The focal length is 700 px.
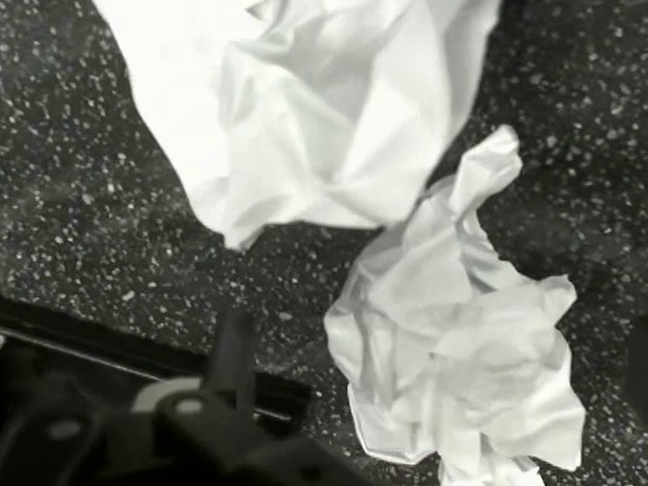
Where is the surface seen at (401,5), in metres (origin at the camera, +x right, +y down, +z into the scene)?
(0.016, -0.050, 0.148)

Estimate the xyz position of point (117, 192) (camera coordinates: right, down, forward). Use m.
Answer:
(-0.074, -0.018, 0.248)

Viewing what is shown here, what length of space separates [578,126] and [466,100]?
0.097 metres

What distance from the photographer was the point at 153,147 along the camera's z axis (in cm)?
23.4

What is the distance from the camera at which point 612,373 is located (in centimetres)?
24.6

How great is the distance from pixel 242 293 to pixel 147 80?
0.308 ft

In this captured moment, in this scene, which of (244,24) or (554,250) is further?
(554,250)

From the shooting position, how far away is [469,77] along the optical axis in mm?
120

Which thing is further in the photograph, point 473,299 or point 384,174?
point 473,299

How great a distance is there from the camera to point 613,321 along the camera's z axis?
235 mm

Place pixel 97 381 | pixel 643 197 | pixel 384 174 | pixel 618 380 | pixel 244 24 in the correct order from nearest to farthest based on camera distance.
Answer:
1. pixel 384 174
2. pixel 244 24
3. pixel 643 197
4. pixel 618 380
5. pixel 97 381

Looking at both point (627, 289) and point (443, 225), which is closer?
point (443, 225)

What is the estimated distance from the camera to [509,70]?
198mm

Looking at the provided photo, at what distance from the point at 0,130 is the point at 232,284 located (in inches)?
3.88

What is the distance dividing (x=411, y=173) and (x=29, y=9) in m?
0.159

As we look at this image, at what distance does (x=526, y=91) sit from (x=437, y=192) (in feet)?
0.139

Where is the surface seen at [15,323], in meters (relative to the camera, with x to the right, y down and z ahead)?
(-0.124, 0.032, 0.278)

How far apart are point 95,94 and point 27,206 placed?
0.194ft

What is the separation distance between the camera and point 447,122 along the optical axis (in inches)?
4.51

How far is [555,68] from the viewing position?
0.195 metres

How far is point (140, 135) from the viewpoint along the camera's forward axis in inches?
9.18

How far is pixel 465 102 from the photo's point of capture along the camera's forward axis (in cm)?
11.9

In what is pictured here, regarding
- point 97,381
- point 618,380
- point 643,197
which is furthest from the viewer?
point 97,381
